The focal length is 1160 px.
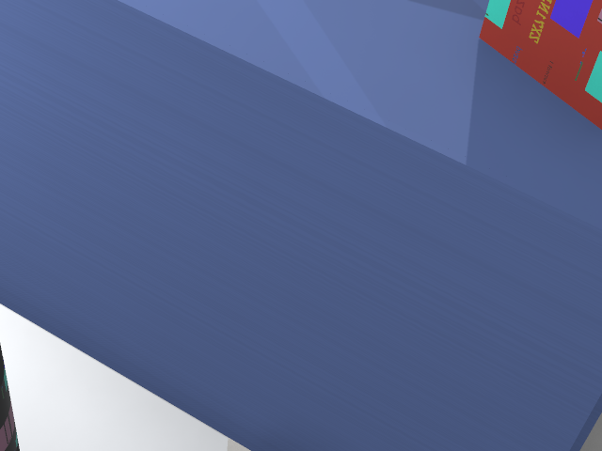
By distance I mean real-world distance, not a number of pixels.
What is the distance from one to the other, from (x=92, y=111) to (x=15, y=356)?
23.7 cm

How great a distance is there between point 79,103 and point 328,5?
138 millimetres

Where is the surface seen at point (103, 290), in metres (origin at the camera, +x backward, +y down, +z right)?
(-0.676, 0.038, -0.116)

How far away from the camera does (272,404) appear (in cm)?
65.9

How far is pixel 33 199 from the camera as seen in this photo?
0.650 metres

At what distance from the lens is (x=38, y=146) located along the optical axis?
61.0 centimetres

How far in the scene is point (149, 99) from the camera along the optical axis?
0.534 m

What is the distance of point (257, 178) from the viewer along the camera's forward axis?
1.741 ft

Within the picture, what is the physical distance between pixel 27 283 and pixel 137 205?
0.519 ft

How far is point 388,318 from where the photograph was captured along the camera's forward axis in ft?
1.796

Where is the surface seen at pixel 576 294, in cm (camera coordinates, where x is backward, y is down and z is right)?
(-47.1, 2.8, 11.1)

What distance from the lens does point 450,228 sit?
19.09 inches

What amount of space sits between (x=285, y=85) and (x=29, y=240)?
264 millimetres

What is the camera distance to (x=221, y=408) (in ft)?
2.277

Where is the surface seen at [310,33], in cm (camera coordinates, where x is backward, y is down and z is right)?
(-49.8, -8.3, 0.4)

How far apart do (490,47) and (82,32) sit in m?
0.184

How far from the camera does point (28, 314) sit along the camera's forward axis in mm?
749
